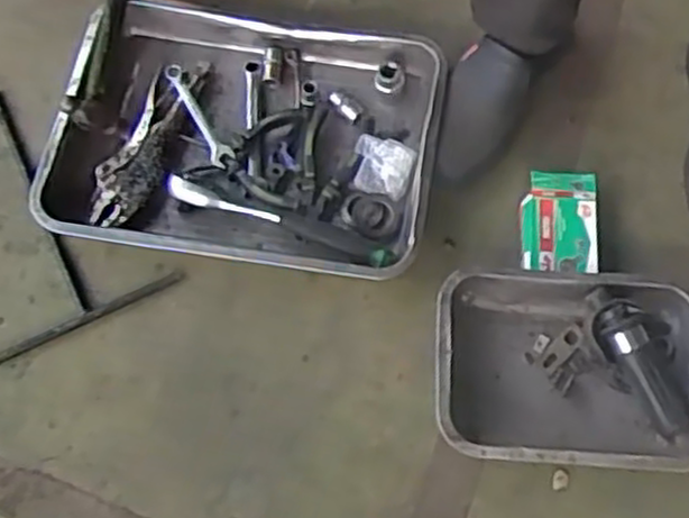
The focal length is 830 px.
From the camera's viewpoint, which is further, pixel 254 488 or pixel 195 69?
pixel 195 69

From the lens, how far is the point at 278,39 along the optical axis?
3.125ft

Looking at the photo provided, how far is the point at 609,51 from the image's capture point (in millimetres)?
967

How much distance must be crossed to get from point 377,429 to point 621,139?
1.380 feet

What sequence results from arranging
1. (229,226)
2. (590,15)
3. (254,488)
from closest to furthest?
(254,488), (229,226), (590,15)

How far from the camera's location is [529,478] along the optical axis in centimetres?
78.2

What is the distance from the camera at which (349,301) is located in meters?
0.86

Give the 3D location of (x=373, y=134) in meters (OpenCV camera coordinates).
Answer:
(0.031, -0.135, 0.904)

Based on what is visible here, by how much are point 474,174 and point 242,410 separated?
1.112ft

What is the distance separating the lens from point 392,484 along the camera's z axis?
778 millimetres

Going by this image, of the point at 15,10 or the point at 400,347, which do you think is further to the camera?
the point at 15,10

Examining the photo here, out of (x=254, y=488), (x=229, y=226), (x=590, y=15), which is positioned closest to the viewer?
(x=254, y=488)

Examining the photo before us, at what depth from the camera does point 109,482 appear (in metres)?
0.79

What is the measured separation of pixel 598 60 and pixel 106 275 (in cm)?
60.1

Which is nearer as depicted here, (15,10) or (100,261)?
(100,261)

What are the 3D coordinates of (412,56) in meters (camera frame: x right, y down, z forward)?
(0.077, -0.226, 0.938)

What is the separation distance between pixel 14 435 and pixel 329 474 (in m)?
0.31

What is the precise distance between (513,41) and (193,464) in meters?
0.53

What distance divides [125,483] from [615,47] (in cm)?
71.9

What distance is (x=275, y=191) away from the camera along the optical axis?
2.903 ft

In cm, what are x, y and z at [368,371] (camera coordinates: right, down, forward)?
(2.4, 11.2, 82.5)

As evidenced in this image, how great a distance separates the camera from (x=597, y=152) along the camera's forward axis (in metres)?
0.90

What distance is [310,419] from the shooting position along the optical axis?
2.639 feet
